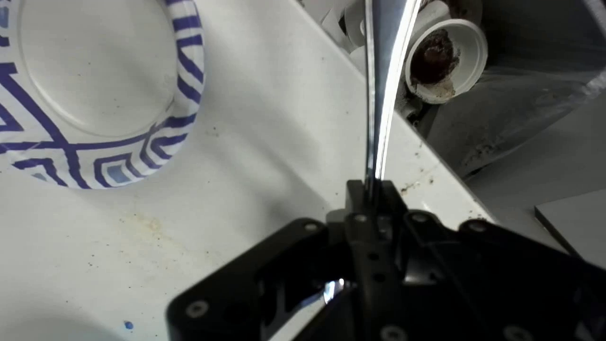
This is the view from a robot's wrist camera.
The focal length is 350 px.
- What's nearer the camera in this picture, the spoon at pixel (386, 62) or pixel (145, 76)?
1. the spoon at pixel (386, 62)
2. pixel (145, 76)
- 1
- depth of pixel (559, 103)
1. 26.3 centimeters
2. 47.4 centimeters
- 2
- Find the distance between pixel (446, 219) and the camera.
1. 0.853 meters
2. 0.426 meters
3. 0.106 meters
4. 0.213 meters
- 4
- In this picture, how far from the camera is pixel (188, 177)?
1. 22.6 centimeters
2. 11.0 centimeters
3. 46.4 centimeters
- 1
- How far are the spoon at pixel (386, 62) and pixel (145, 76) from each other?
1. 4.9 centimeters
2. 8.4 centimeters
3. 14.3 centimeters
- 3
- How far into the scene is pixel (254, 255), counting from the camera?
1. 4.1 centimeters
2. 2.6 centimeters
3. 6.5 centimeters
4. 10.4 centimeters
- 4
